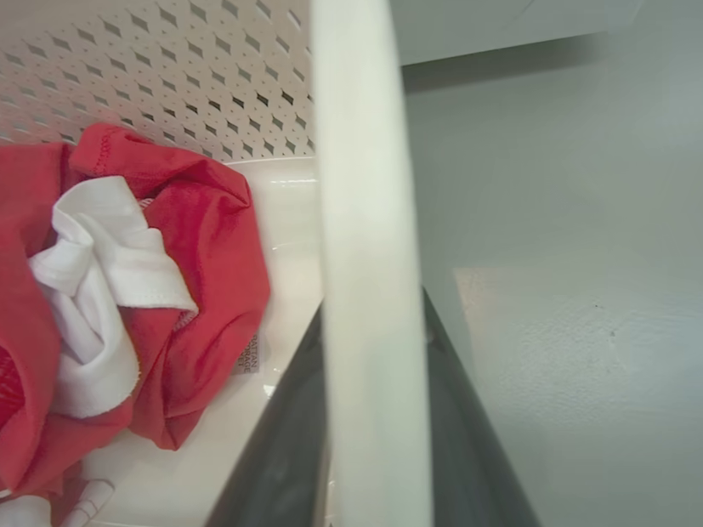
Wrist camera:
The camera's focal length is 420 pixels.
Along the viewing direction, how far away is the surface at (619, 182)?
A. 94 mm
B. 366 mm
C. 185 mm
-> C. 185 mm
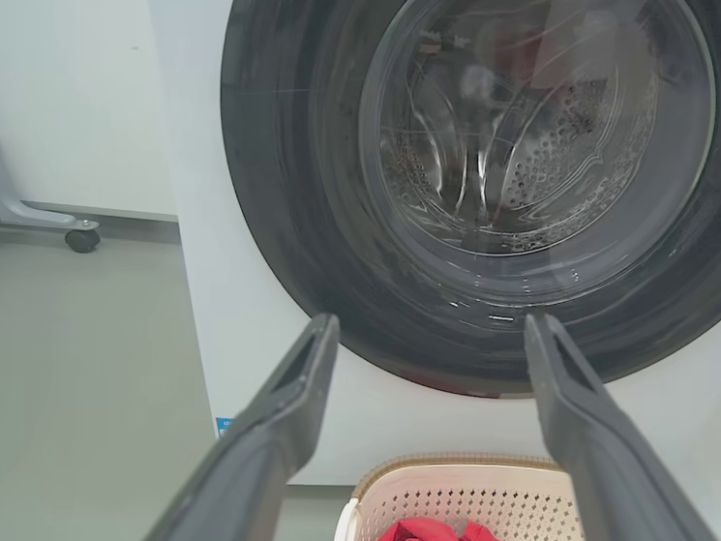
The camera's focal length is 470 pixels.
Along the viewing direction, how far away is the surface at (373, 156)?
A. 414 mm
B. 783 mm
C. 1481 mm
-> A. 414 mm
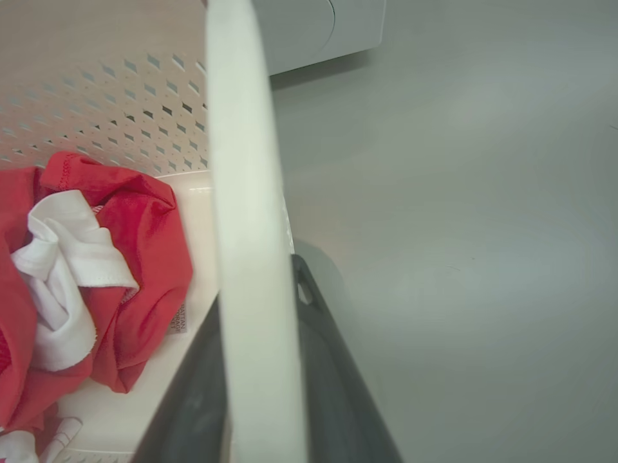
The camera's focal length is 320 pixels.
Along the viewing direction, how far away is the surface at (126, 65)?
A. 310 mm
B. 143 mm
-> B. 143 mm
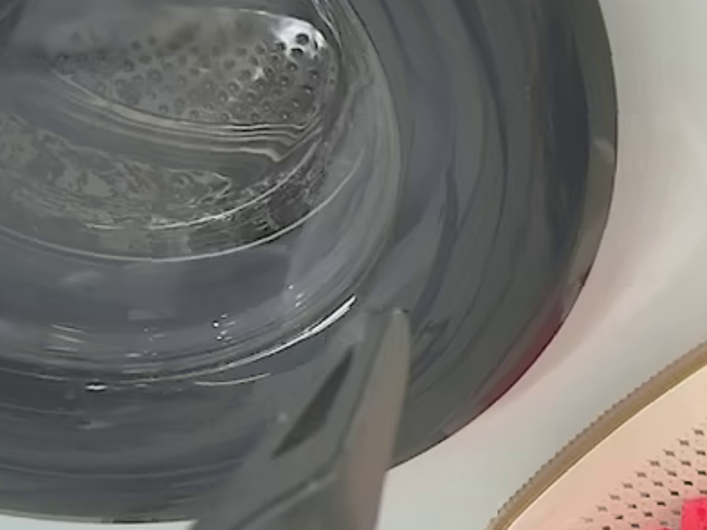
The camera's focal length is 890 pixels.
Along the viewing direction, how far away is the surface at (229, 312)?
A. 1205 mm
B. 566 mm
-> B. 566 mm
